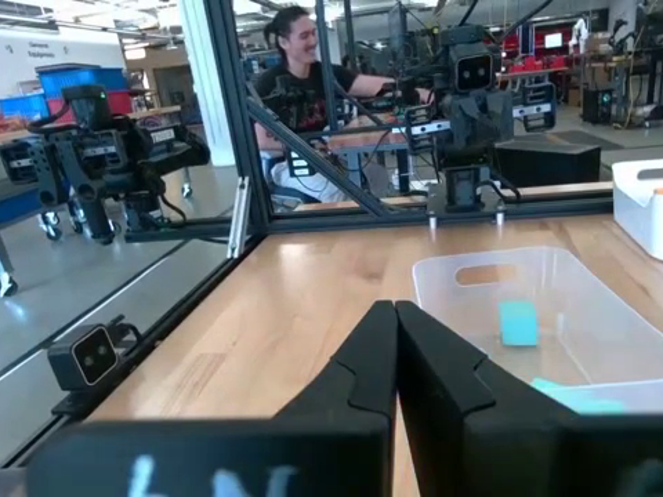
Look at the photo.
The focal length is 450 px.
Query: Is the point at <593, 87> in excess of 700 centimetres from the lens? True or false?
Result: False.
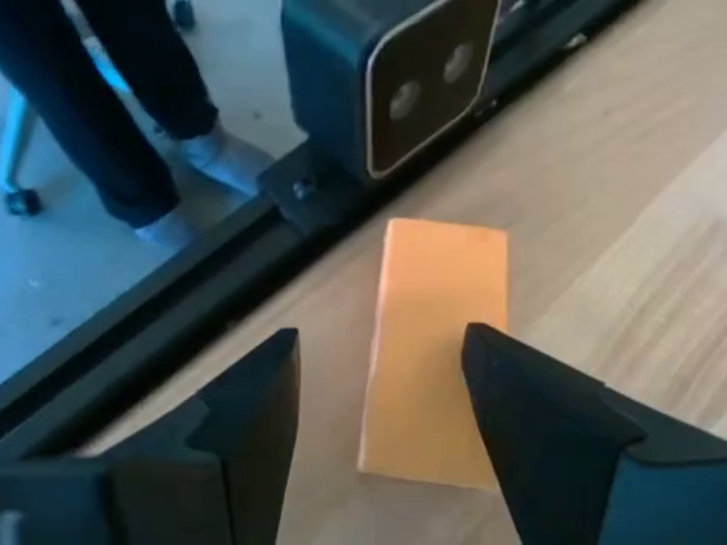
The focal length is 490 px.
Query: Is the point at <297, 193> in excess of 30 centimetres from the lens? True or false?
Result: False.
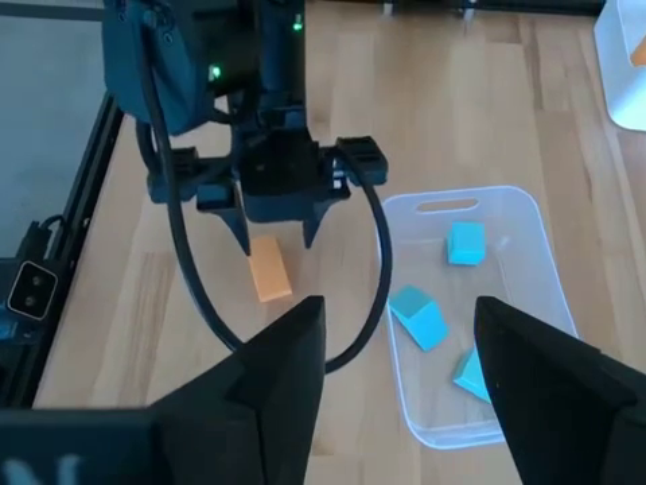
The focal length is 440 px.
Query: Is the point at <183, 295> in excess of 20 centimetres from the lens? True or false?
Result: True.
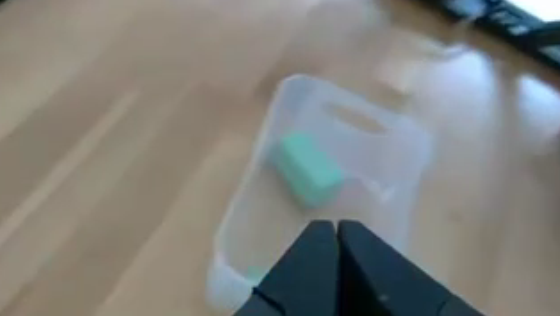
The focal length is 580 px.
Query: Is the point at <150, 200> in excess of 19 centimetres from the lens? True or false?
Result: True.
